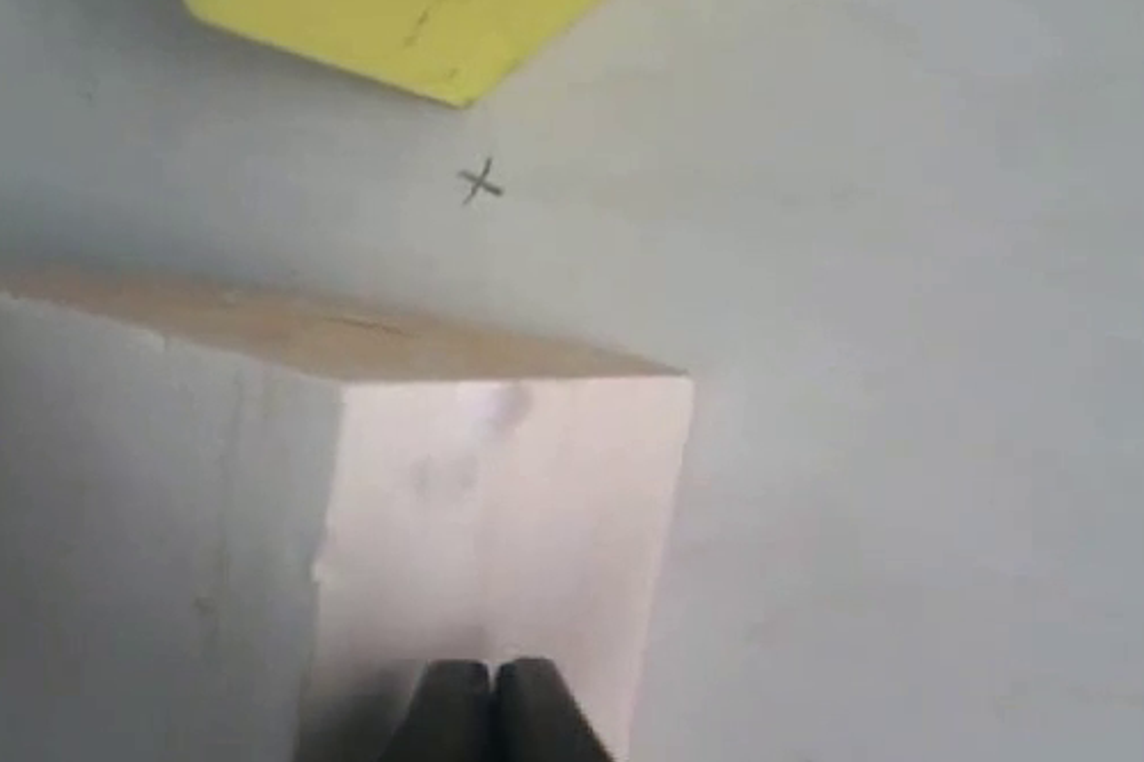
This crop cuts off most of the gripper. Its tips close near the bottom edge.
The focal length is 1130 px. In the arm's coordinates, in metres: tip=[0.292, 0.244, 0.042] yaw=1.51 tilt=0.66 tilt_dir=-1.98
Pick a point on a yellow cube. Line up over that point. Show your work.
Yellow cube: pixel (429, 12)
Going straight down, the gripper lands at: (723, 612)
Gap right in the picture ≈ -0.038 m
Gap up in the picture ≈ 0.086 m
Picture right, in the arm's axes = (cos(yaw), sin(yaw)) = (cos(1.51), sin(1.51)) = (0.061, 0.998)
Picture up, in the arm's axes = (-sin(yaw), cos(yaw)) = (-0.998, 0.061)
Move = gap right × picture right + gap up × picture up = -0.038 × (0.061, 0.998) + 0.086 × (-0.998, 0.061) = (-0.088, -0.033) m
New position = tip + move = (0.292, 0.244) + (-0.088, -0.033) = (0.204, 0.211) m
Distance to move = √((-0.088)² + (-0.033)²) = 0.094 m
Already lined up (within 0.02 m)? 0.094 ≥ 0.02, so no
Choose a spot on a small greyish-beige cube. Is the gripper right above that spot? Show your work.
Small greyish-beige cube: pixel (195, 520)
Going straight down, the gripper lands at: (723, 612)
Gap right in the picture ≈ -0.028 m
Gap up in the picture ≈ 0.023 m
Picture right, in the arm's axes = (cos(yaw), sin(yaw)) = (cos(1.51), sin(1.51)) = (0.061, 0.998)
Picture up, in the arm's axes = (-sin(yaw), cos(yaw)) = (-0.998, 0.061)
Move = gap right × picture right + gap up × picture up = -0.028 × (0.061, 0.998) + 0.023 × (-0.998, 0.061) = (-0.025, -0.027) m
New position = tip + move = (0.292, 0.244) + (-0.025, -0.027) = (0.267, 0.217) m
Distance to move = √((-0.025)² + (-0.027)²) = 0.037 m
Lined up (within 0.02 m)? 0.037 ≥ 0.02, so no
